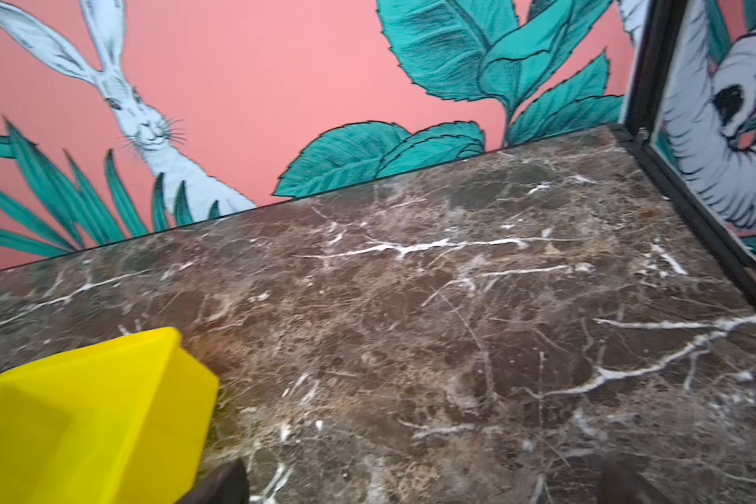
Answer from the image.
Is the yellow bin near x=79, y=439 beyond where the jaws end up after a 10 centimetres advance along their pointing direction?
Yes.

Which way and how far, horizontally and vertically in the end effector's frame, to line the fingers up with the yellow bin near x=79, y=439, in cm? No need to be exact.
31 centimetres left, 18 centimetres down.

